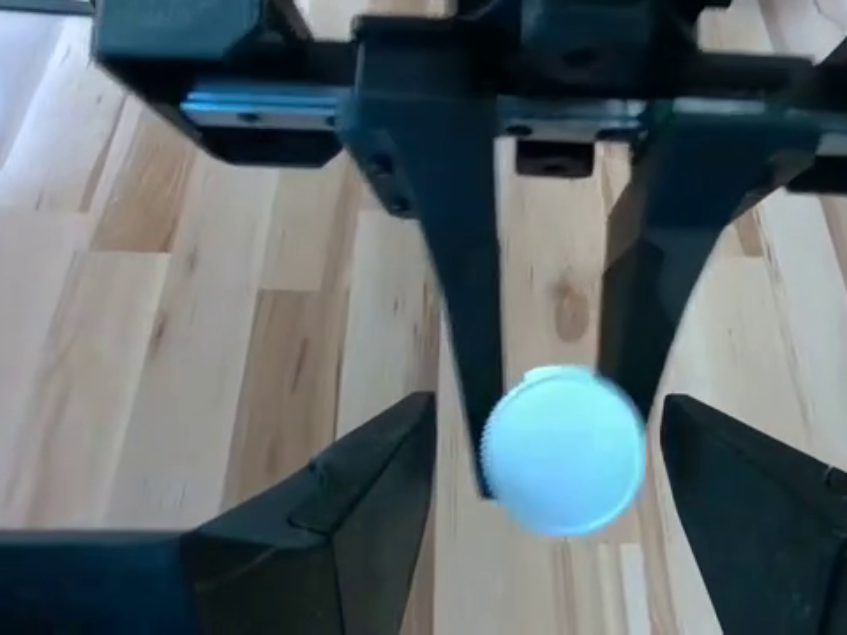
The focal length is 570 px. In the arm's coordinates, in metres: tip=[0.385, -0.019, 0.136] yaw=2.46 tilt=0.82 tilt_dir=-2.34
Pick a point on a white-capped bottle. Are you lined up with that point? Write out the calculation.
White-capped bottle: pixel (562, 448)
Going straight down, the gripper lands at: (561, 421)
Error right in the image: about -0.001 m
Error up in the image: about -0.007 m
Image right, in the arm's axes = (cos(yaw), sin(yaw)) = (cos(2.46), sin(2.46)) = (-0.777, 0.630)
Image up, in the arm's axes = (-sin(yaw), cos(yaw)) = (-0.630, -0.777)
Move = error right * image right + error up * image up = -0.001 * (-0.777, 0.630) + (-0.007) * (-0.630, -0.777) = (0.005, 0.005) m
Goal = tip + move = (0.385, -0.019) + (0.005, 0.005) = (0.390, -0.014) m
Length of the move = sqrt(0.005^2 + 0.005^2) = 0.007 m
Lined up (within 0.02 m)? 0.007 < 0.02, so yes
